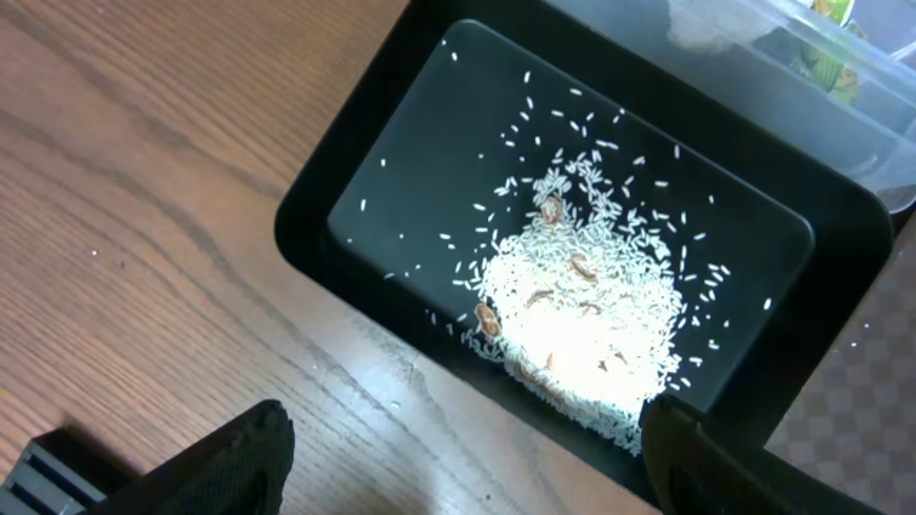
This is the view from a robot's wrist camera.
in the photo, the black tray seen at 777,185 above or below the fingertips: Above.
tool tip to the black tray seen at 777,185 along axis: 17.6 centimeters.
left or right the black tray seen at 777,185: Right.
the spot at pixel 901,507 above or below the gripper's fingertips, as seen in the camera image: Below.
